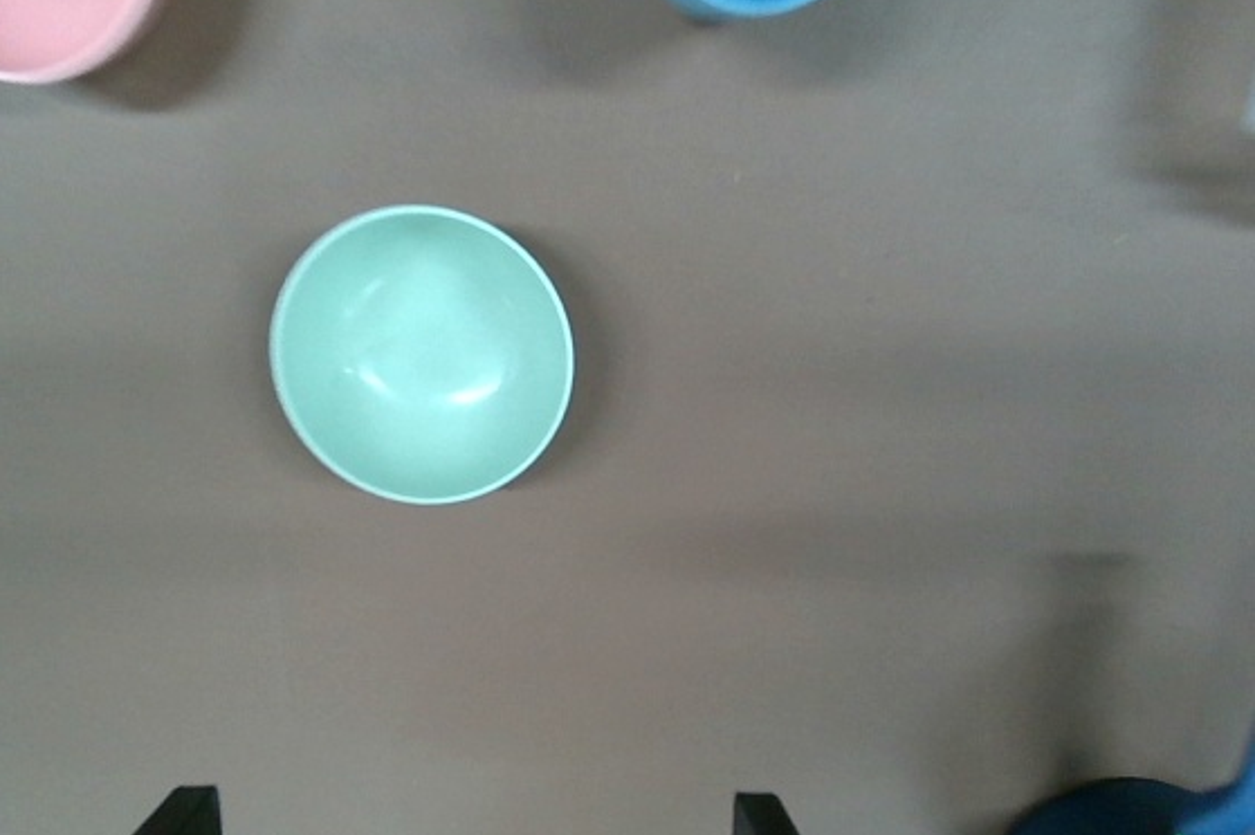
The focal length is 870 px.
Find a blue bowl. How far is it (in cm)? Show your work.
Position in the image: (425, 362)
Opposite edges: (270, 355), (573, 355)
Size in the image = 573 - 270 = 303 px
True size ~ 14.1 cm
Distance from the camera = focal length * true size / size in the image = 870 * 14.1 / 303 = 40.5 cm
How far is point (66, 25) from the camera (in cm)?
38.3
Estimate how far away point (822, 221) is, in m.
0.42
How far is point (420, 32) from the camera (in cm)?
39.4
